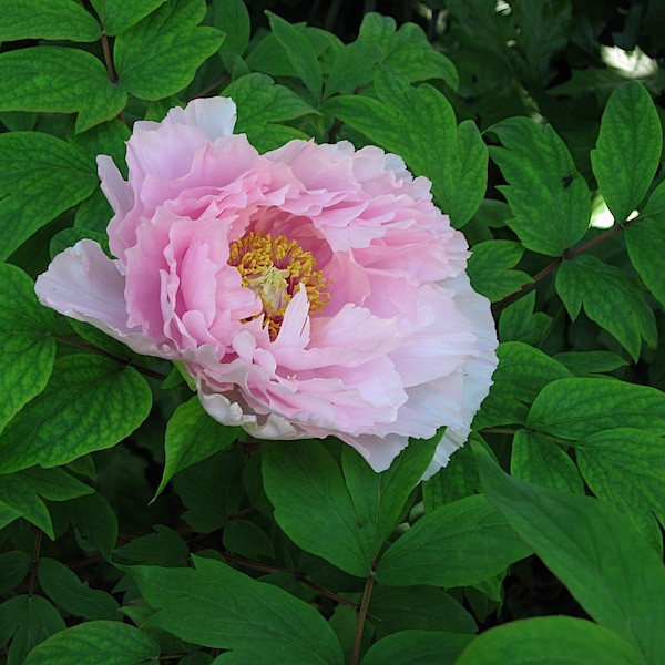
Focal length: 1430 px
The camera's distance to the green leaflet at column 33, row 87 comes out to 57 cm.
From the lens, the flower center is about 55 cm away.
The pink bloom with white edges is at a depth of 56 cm.
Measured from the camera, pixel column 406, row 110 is 61 cm away.
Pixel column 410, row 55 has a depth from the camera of 71 cm.
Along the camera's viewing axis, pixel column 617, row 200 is 61 cm out.
